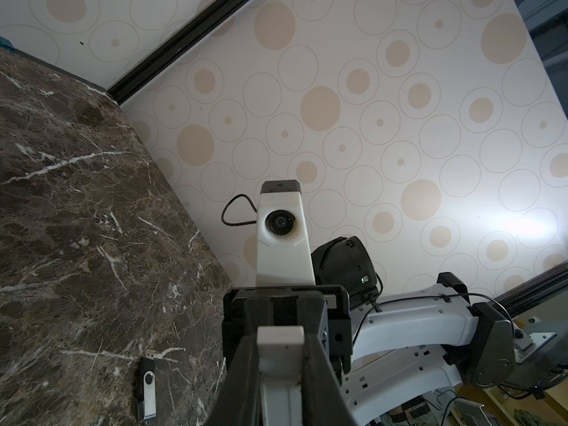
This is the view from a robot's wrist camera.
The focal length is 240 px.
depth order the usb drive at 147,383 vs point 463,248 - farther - Point 463,248.
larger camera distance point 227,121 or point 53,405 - Point 227,121.
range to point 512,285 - 68 centimetres.
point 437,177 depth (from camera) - 64 centimetres.
